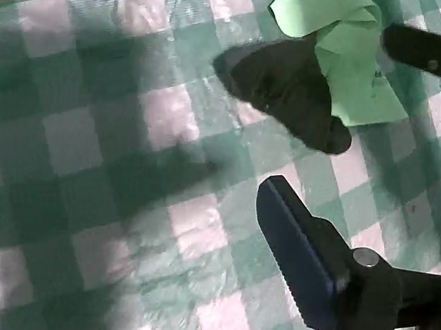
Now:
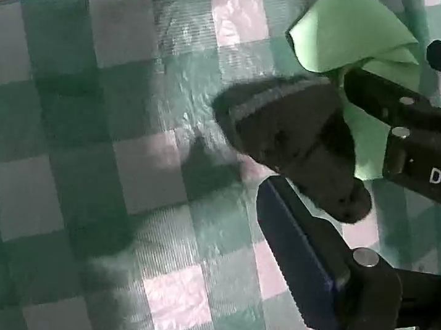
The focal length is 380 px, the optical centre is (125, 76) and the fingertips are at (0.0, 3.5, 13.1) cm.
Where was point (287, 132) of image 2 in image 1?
[270, 75]
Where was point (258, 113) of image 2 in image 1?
[249, 66]
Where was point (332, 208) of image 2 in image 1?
[316, 139]
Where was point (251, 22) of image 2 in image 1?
out of view
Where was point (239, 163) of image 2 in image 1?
[238, 108]
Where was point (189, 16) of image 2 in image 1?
out of view
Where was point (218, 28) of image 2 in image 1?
[213, 5]
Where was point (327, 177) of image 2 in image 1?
[308, 112]
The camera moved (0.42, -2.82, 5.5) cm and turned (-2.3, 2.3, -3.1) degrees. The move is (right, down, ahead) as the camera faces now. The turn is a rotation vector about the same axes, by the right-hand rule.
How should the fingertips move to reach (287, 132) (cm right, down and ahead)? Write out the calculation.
Match in image 1: (270, 75)
Lens distortion: large, but it has little effect on this depth
With the camera's turn undone = (270, 75) rotated by (2.3, -2.3, 3.1) degrees = (253, 67)
Parallax in y = 67 - 132 = -65 px
Pixels from centre = 67 - 76 = -9 px
Depth = (focal length * move down - pixels from centre * move ahead) / parallax = (380 * (-2.82) - (-9) * 5.5) / (-65) = (-1071.6 - (-49.5)) / (-65) = -1022.1 / (-65) = 15.7 cm
Right of the camera: about 7.2 cm
Down from the camera: about 2.5 cm
Offset = (right, down, depth) - fingertips = (7.2, 2.5, 15.7) - (0.0, 3.5, 13.1) = (7.2, -1.0, 2.6) cm
Between the fingers? no
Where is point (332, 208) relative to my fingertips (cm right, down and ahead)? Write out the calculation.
Match in image 1: (316, 139)
Lens distortion: too large to triangulate
Depth by eye: about 16.1 cm
Right of the camera: about 10.4 cm
Down from the camera: about 6.6 cm
Offset = (right, down, depth) - fingertips = (10.4, 6.6, 16.1) - (0.0, 3.5, 13.1) = (10.4, 3.1, 3.0) cm
Between the fingers? no
